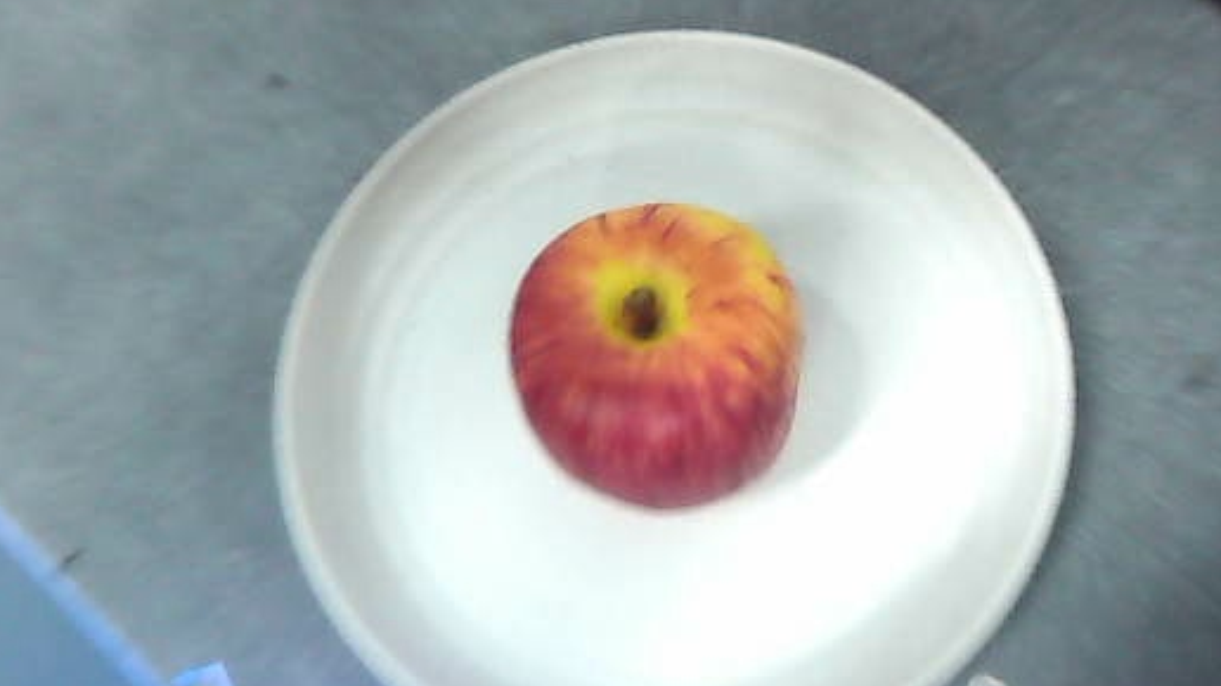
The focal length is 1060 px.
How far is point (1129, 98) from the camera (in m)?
0.299
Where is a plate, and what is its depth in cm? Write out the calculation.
Pixel: (604, 642)
Edges: (275, 411), (1070, 411)
Size in pixels = 1070 - 275 = 795 px
Actual size ~ 20.5 cm
Distance from the camera = focal length * actual size / size in pixels = 1060 * 20.5 / 795 = 27.3 cm
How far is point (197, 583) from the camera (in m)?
0.302
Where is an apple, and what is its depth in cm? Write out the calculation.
Pixel: (659, 327)
Edges: (656, 204), (656, 507)
Size in pixels = 507 - 204 = 303 px
Actual size ~ 6.9 cm
Distance from the camera = focal length * actual size / size in pixels = 1060 * 6.9 / 303 = 24.1 cm
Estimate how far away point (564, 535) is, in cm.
28.9
